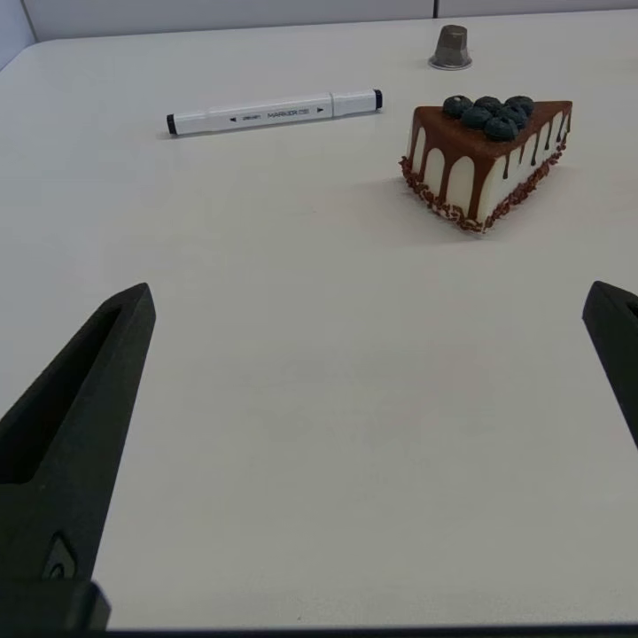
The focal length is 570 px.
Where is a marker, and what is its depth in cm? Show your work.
Pixel: (327, 105)
Edges: (168, 124), (382, 99)
Size in the image = √((382 - 168)² + (124 - 99)²) = 215 px
Actual size ≈ 15.1 cm
Distance from the camera = focal length × actual size / size in the image = 570 × 15.1 / 215 = 40.0 cm
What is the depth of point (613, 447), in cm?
20.1
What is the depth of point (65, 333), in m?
0.258
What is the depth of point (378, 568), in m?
0.173
